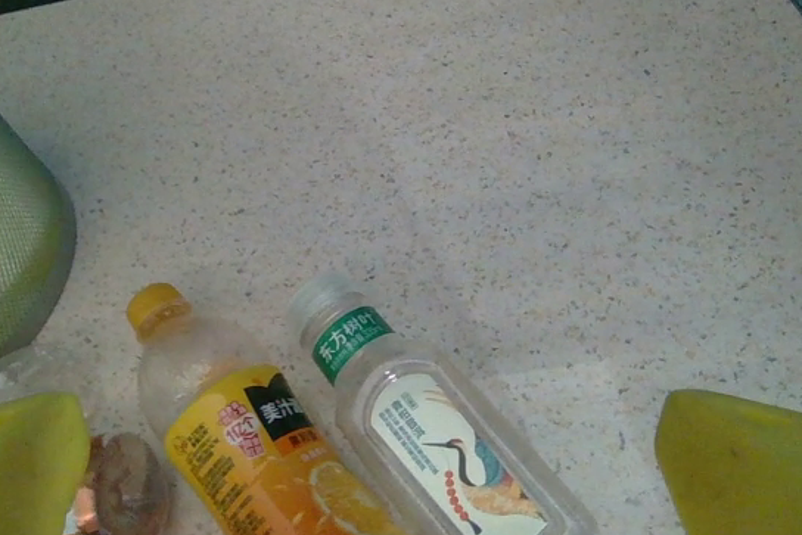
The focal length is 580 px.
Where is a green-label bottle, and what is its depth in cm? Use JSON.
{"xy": [432, 436], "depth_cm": 22.9}
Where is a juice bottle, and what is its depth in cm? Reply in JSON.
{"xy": [255, 451], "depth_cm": 23.8}
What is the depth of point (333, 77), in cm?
43.3
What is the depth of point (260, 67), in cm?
45.4
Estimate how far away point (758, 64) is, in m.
0.373
